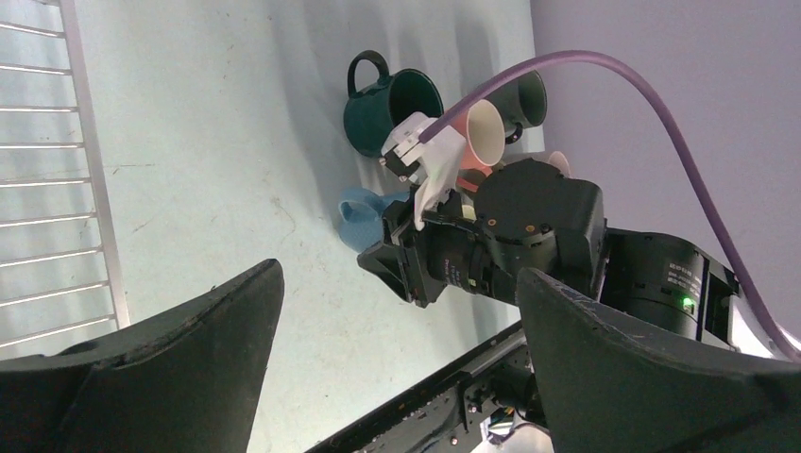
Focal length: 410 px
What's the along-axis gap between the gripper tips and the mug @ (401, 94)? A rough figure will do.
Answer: About 13 in
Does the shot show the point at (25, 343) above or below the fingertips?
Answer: Below
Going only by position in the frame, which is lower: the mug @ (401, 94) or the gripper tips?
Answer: The gripper tips
